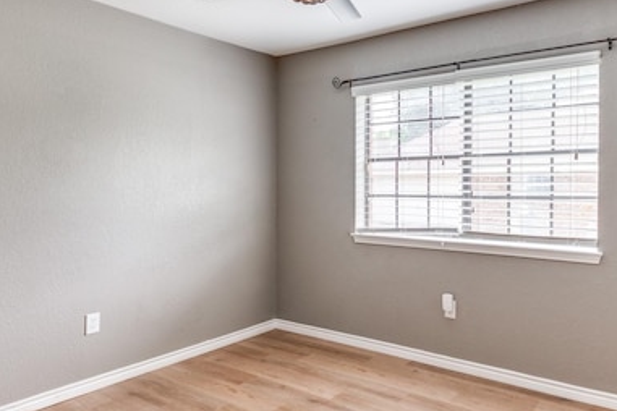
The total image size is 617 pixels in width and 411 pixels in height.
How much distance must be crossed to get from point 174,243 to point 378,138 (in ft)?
5.60

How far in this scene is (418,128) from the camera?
3456 mm

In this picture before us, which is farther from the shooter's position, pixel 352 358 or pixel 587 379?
pixel 352 358

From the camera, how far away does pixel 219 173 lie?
392 centimetres

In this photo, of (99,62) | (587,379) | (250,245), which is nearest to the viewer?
(587,379)

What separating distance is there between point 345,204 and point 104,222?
5.55 feet

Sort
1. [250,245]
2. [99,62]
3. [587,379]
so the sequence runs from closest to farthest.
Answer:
[587,379] < [99,62] < [250,245]

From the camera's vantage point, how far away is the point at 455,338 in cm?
322

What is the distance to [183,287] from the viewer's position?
373cm

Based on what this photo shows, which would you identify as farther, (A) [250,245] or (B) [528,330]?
(A) [250,245]

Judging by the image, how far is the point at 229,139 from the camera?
13.0 feet

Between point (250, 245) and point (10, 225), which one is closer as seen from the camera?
point (10, 225)

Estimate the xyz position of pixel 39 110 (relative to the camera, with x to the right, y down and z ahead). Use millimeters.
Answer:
(-1518, -552, 2979)

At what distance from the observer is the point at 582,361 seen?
265cm

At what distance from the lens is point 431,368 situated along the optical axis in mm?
3289

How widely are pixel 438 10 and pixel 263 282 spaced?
2621 mm

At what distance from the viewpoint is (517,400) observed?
273 cm

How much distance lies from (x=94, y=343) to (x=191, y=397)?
736 millimetres

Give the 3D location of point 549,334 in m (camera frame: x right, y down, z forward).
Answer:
(1.47, 0.78, 2.77)

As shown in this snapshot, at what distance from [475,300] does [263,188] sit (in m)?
2.03

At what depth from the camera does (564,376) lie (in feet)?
8.94

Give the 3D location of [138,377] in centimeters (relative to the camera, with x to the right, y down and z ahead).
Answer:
(-109, 113, 341)

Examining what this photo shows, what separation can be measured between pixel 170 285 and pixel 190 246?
308mm
